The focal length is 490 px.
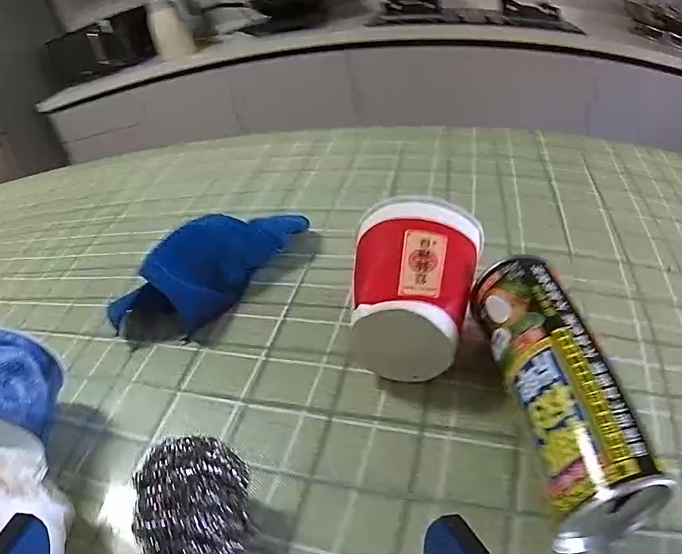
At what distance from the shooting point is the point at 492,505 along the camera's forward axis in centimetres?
18.2

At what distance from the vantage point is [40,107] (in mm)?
1773

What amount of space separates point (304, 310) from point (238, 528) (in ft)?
0.512

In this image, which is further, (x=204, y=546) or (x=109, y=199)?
(x=109, y=199)

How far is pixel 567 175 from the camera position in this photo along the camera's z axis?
1.319 ft

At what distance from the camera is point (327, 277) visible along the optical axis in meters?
0.317

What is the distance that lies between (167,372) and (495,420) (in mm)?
182

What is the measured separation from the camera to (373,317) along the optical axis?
216 mm

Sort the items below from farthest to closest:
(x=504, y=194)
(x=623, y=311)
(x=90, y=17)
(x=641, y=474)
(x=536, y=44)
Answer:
(x=90, y=17)
(x=536, y=44)
(x=504, y=194)
(x=623, y=311)
(x=641, y=474)

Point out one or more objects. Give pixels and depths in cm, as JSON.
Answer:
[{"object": "steel wool ball", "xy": [192, 533], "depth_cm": 14.7}, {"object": "tissue", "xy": [15, 496], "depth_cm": 15.2}]

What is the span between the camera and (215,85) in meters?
1.608

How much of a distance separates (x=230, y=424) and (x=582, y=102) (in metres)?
1.562

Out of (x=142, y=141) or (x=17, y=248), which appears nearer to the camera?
(x=17, y=248)

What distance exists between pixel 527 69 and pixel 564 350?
144.7 centimetres

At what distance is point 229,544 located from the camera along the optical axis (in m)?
0.148

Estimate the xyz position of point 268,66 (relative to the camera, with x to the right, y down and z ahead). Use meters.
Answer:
(-0.206, -0.719, 1.534)

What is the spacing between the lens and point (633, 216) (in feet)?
1.136

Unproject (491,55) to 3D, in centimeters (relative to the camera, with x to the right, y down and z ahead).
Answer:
(48.6, -69.3, 135.2)
